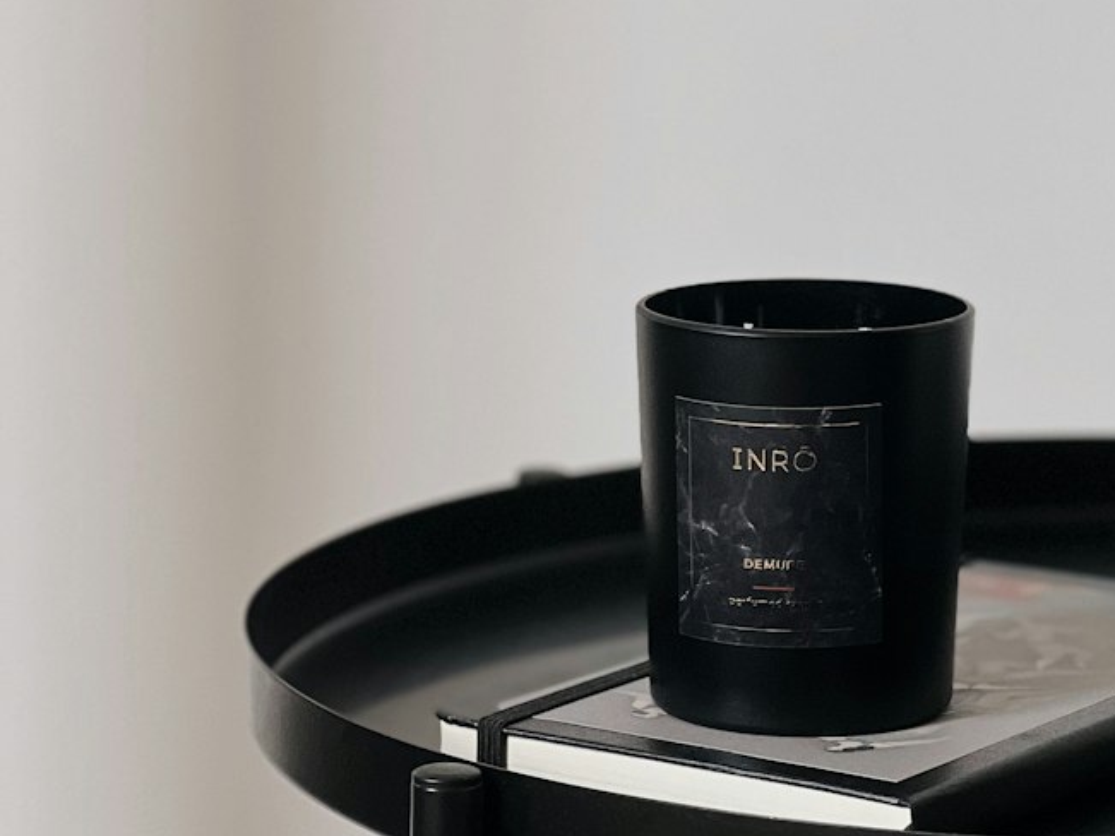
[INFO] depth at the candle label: 942 mm
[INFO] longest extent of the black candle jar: 102 mm
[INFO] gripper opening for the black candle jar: 72 mm
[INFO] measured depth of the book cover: 957 mm
